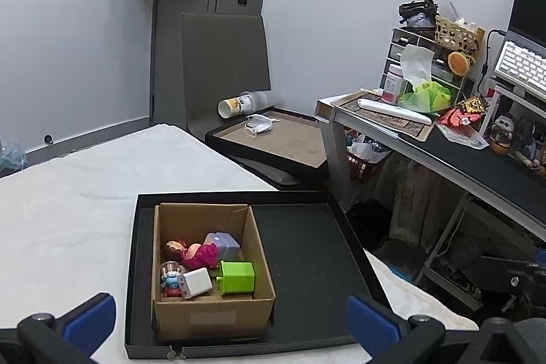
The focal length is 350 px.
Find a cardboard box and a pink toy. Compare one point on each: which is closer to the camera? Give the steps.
Cardboard box: pixel (211, 315), depth ≈ 45.0 cm
Pink toy: pixel (200, 256), depth ≈ 57.0 cm
Depths: 45.0 < 57.0
Closer: cardboard box
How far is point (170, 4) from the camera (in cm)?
163.8
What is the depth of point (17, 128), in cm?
156.7
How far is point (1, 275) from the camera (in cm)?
54.2
